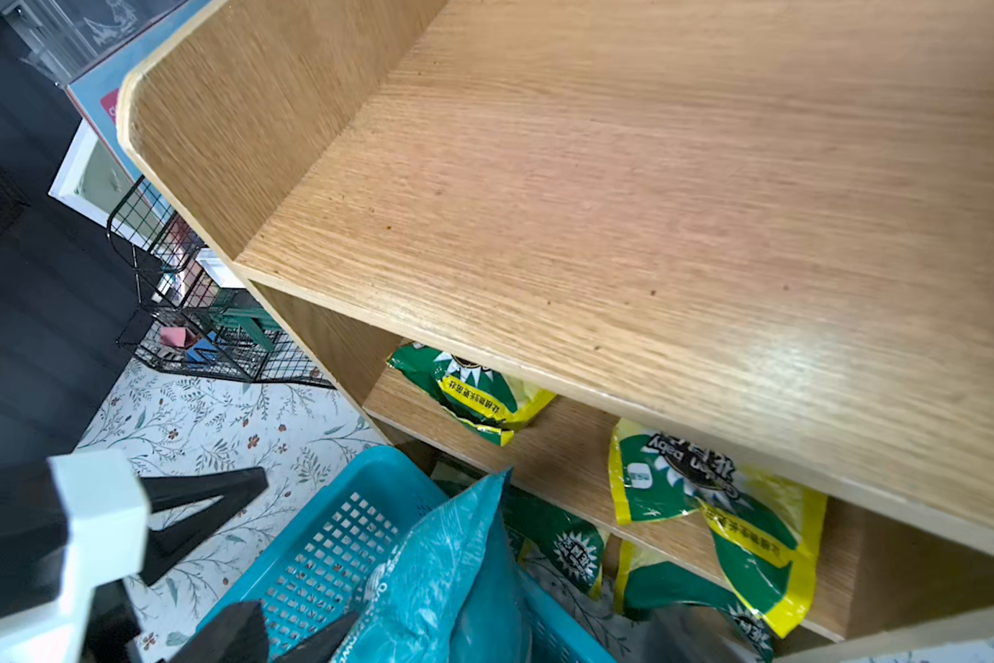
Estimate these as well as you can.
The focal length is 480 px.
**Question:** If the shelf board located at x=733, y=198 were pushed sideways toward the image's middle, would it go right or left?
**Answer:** left

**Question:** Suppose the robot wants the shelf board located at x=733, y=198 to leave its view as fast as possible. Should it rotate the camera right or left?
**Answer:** left

